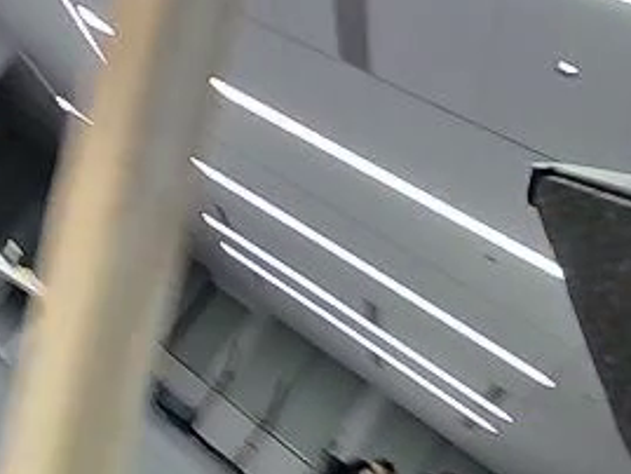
- Euclidean distance pixel (106, 273) to pixel (102, 226) (metres): 0.014
- pixel (106, 273) depth (from camera) (metres): 0.199
- range to pixel (66, 369) (metres): 0.204
